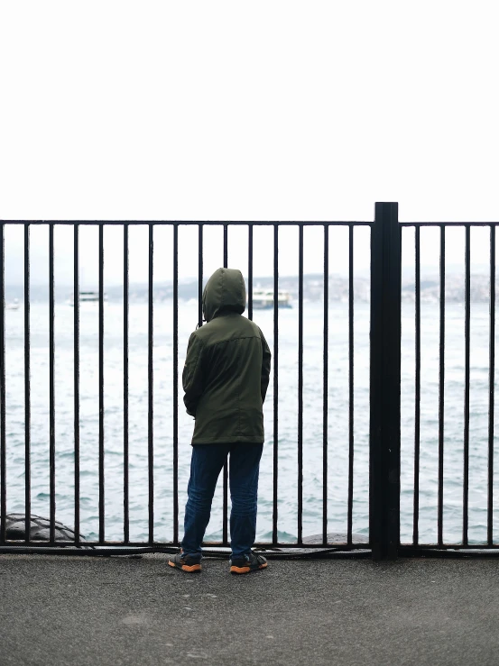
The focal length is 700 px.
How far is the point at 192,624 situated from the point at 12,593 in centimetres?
102

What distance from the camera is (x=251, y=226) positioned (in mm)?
4172

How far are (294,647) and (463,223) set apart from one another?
255 centimetres

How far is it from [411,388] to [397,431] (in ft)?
107

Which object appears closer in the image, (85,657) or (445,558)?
(85,657)

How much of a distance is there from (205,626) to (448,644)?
1083 millimetres

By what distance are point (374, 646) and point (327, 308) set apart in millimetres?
1856

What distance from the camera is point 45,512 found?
14922 millimetres

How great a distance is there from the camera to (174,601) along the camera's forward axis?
352 centimetres

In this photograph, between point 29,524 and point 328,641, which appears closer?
point 328,641

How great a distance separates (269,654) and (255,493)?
43.7 inches

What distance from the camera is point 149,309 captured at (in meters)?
4.21

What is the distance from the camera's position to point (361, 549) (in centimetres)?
425

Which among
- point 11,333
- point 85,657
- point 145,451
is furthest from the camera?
point 11,333

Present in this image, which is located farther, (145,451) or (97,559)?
(145,451)

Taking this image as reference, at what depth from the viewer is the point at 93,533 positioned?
13523 mm

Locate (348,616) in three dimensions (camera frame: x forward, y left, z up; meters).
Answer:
(3.34, -0.47, -1.35)

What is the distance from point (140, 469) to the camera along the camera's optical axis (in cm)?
2027

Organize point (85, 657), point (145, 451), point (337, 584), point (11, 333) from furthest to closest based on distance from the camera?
point (11, 333), point (145, 451), point (337, 584), point (85, 657)

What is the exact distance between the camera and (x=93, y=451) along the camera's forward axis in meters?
22.5

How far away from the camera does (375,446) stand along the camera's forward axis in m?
4.18

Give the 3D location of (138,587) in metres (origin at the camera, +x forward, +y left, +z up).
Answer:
(3.72, 0.59, -1.35)

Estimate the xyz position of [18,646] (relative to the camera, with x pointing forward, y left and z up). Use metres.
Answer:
(3.01, 0.99, -1.35)
